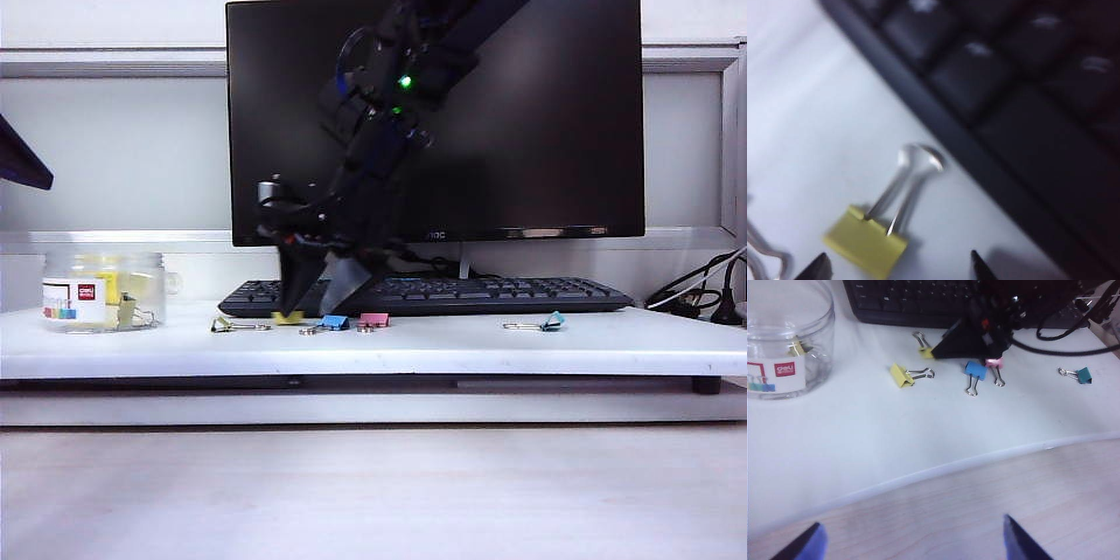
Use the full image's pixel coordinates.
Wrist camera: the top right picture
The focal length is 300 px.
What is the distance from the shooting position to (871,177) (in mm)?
114

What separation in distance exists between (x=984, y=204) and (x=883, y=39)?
2.66 inches

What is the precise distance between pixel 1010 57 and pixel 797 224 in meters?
0.096

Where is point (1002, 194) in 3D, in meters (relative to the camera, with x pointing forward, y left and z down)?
(0.096, -0.022, 0.017)

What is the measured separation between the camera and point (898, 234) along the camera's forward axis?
11.1 cm

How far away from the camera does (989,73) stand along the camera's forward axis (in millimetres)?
92

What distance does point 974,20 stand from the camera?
0.093 meters

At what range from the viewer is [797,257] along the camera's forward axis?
11.3cm

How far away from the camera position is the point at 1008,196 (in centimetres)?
9.6

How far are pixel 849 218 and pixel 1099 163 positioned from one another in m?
0.084

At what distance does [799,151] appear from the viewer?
0.118 m

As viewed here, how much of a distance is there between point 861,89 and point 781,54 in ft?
0.121

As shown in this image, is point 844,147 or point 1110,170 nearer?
point 1110,170

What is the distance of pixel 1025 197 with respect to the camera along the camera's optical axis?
94mm

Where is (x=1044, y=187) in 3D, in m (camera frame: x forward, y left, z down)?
(0.091, -0.033, 0.014)

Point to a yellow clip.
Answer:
(868,242)

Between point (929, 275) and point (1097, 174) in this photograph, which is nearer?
point (1097, 174)
